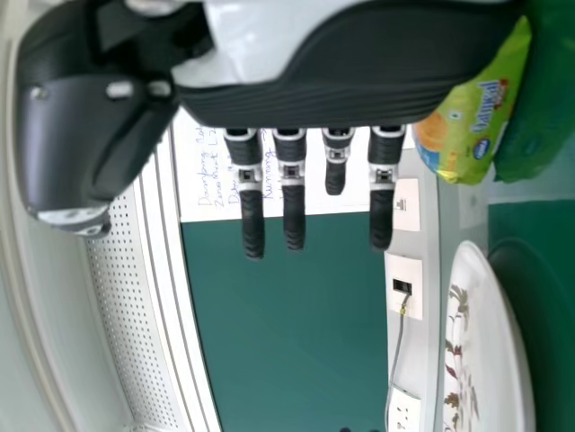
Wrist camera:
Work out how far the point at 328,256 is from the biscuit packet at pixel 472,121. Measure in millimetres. Straight line: 573 millimetres.
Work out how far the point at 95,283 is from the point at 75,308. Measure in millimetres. Straight line: 107 millimetres.
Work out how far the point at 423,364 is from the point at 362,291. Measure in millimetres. Straight line: 193 millimetres.
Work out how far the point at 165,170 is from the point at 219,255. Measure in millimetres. Straight line: 243 millimetres.
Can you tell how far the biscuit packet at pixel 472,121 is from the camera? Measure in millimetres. Estimated at 147 millimetres.
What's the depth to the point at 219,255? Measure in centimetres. Close to 78 centimetres.
